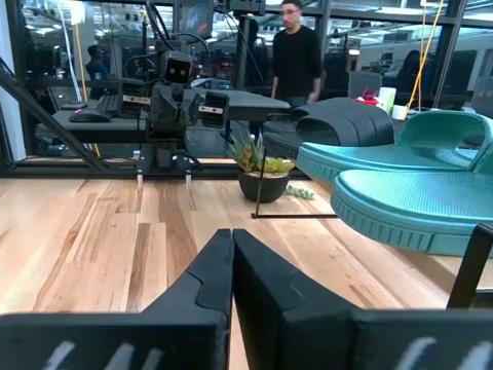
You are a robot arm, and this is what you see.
> Check the distance from my fingertips to the teal slides at pixel x=424, y=176.
8.0 inches in a straight line.
